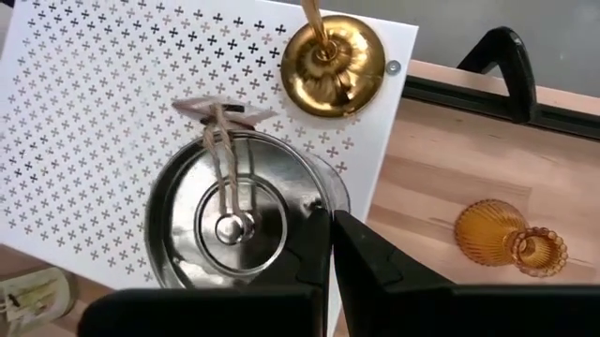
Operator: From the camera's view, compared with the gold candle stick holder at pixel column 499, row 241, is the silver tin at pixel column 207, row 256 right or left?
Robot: left
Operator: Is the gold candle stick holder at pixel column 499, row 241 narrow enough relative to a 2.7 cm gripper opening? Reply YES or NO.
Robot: NO
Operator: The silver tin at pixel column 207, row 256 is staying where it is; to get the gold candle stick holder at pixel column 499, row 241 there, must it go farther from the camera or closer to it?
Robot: closer
